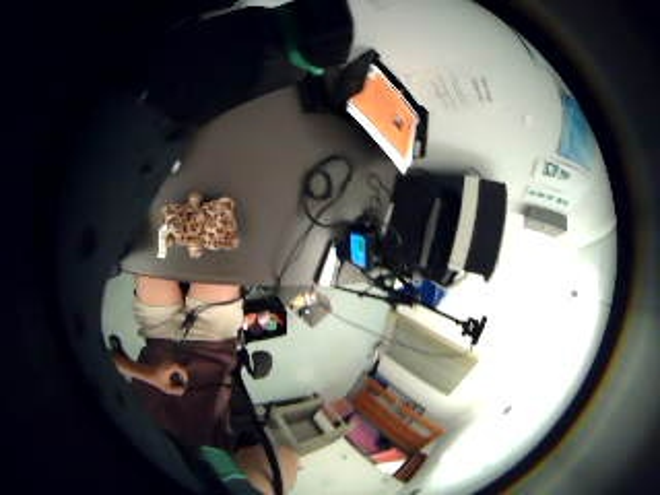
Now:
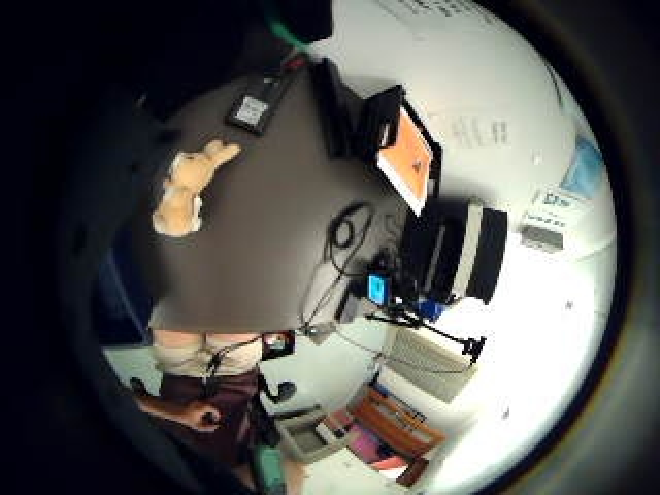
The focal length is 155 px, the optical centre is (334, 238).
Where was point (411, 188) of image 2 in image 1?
[394, 145]
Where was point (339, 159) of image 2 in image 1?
[314, 113]
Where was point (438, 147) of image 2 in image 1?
[423, 110]
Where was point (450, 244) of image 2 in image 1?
[446, 217]
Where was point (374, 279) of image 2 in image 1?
[356, 238]
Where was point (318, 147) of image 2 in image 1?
[292, 103]
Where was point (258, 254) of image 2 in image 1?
[228, 196]
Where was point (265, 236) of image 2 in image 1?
[234, 178]
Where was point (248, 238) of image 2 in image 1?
[219, 180]
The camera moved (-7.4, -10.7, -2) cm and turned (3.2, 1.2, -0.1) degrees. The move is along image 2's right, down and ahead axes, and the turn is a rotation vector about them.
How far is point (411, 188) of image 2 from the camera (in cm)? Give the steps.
In image 1: (394, 145)
Lens distortion: too large to triangulate
Depth by eye ~ 43.2 cm
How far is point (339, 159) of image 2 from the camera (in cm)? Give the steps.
In image 1: (314, 113)
Lens distortion: too large to triangulate
Depth by eye ~ 37.8 cm
